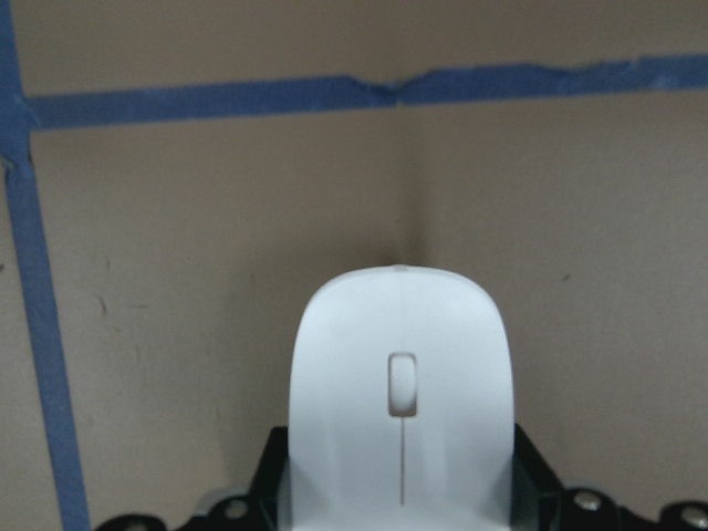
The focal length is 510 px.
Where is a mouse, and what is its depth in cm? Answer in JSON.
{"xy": [402, 414], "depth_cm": 13.0}
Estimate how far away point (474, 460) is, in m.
0.130
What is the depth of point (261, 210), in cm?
15.8
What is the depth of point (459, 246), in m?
0.159
